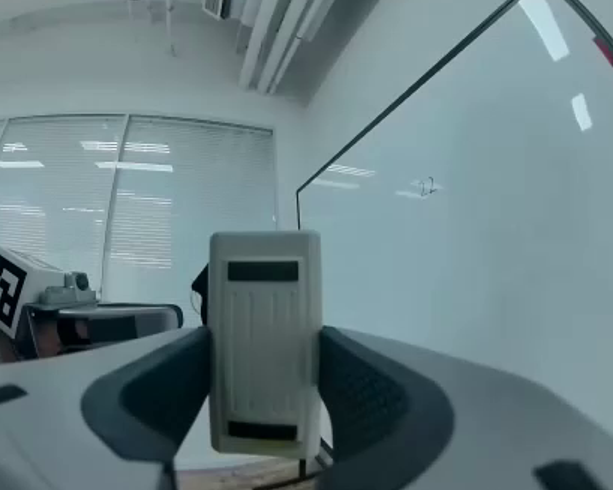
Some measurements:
Query: Is the spot at [113, 209] more in the foreground than the spot at [339, 200]? Reply YES or NO.
Result: NO
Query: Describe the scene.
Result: A gripper with dark pads holds a pale, ribbed block upright in a bright room. A large whiteboard with a small scribble fills the right side, and windows with blinds are on the left. Pipes run along the ceiling above.
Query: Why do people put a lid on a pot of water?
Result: A lid traps heat, so the water boils sooner.
Query: What distance separates the spot at [87, 186] from the camera?
Result: 1026 mm
Query: What's the depth to the white ribbed eraser seen at [264, 337]?
Result: 96 mm
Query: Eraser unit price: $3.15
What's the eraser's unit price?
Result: $3.15 per eraser
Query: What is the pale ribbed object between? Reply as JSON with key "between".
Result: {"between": "two dark gripper fingers"}
Query: Check: the spot at [257, 351] nearer than 200 mm to camera? Reply YES or NO.
Result: YES
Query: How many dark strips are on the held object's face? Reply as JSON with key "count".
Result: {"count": 2}
